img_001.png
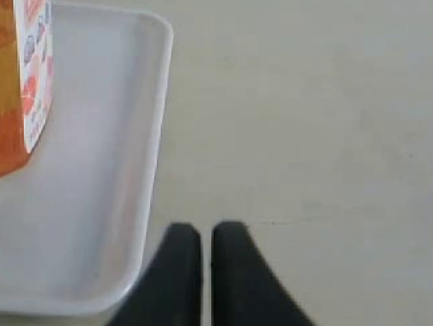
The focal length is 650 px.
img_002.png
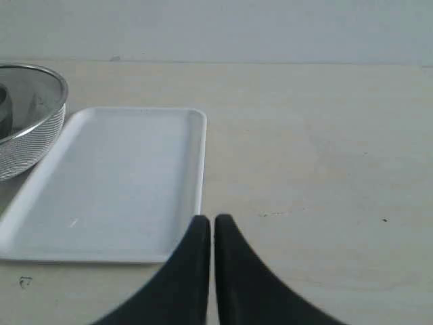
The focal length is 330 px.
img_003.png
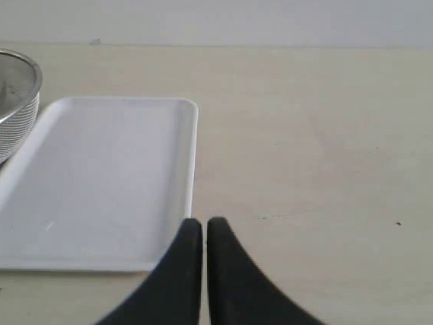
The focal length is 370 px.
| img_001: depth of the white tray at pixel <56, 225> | 13.4 in |
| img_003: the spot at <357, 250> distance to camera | 12.6 in |
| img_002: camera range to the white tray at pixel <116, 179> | 15.0 in |
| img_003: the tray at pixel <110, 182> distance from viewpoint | 14.8 in |
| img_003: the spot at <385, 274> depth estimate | 11.9 in |
